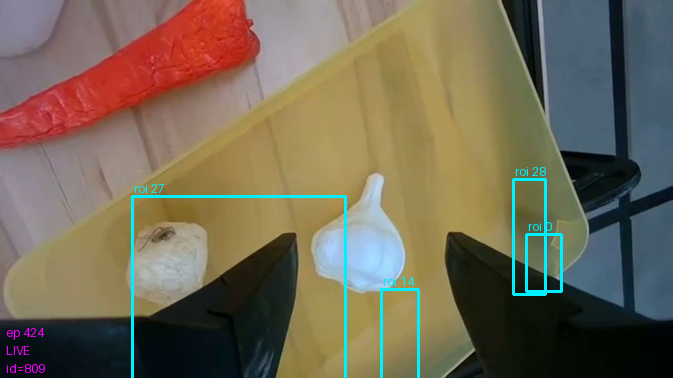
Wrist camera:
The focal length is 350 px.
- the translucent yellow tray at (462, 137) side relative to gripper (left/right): right
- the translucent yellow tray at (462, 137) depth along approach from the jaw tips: 15.6 centimetres
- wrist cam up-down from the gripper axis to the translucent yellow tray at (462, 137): up 0.3 centimetres
